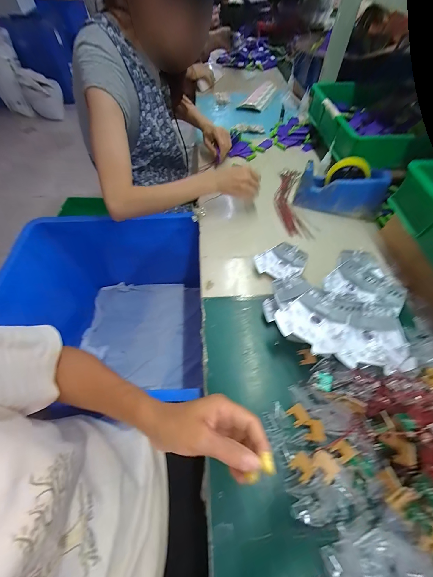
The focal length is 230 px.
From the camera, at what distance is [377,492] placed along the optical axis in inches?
11.25

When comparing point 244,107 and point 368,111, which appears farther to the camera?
point 244,107

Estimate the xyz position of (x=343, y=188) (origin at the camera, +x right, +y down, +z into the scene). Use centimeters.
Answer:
(29.6, -23.5, 53.5)

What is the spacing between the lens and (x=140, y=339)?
0.800 meters

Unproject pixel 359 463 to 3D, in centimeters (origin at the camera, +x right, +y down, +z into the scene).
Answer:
(18.6, 22.8, 29.7)

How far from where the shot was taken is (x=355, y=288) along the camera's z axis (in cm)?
43.3

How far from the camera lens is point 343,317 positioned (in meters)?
0.362

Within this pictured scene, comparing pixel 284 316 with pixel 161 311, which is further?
pixel 161 311

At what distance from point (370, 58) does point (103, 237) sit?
0.999 meters

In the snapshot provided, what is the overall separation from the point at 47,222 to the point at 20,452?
646mm

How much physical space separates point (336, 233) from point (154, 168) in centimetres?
54.5

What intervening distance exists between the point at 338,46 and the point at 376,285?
687 mm

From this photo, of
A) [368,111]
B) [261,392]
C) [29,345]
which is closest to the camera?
[29,345]

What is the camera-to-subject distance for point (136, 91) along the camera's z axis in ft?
1.653

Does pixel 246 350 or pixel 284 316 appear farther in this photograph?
pixel 246 350

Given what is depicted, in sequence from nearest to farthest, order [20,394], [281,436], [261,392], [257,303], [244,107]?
[20,394] < [281,436] < [261,392] < [257,303] < [244,107]

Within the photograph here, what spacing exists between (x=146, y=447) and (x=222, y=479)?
0.163 metres

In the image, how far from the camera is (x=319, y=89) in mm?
696

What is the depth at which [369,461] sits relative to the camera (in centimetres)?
30.3

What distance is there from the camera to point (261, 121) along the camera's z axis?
90.5cm

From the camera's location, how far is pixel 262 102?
0.897 m

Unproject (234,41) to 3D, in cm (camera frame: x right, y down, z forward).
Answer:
(8.4, -117.0, 108.1)

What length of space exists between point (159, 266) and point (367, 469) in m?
0.767
